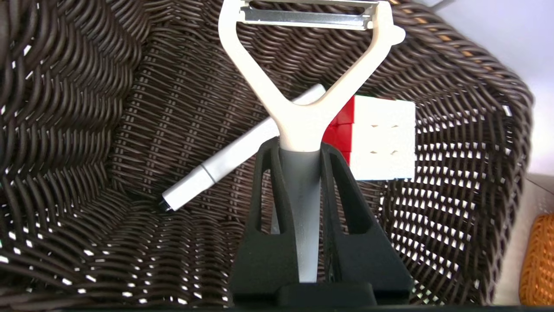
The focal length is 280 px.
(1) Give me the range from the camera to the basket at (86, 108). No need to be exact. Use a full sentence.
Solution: From the viewpoint of this photo, the basket at (86, 108) is 0.15 m away.
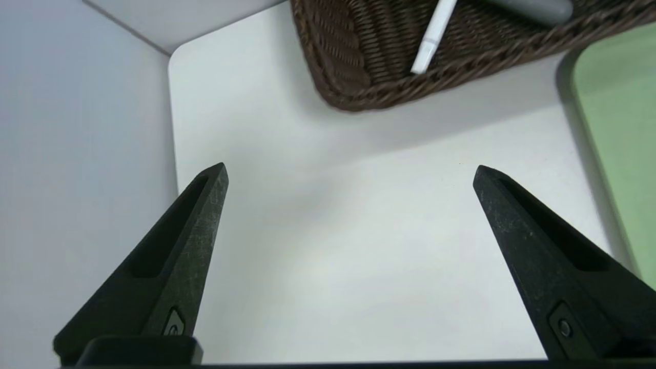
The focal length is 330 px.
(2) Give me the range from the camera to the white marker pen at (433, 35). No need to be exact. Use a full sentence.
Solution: From the viewpoint of this photo, the white marker pen at (433, 35) is 0.30 m away.
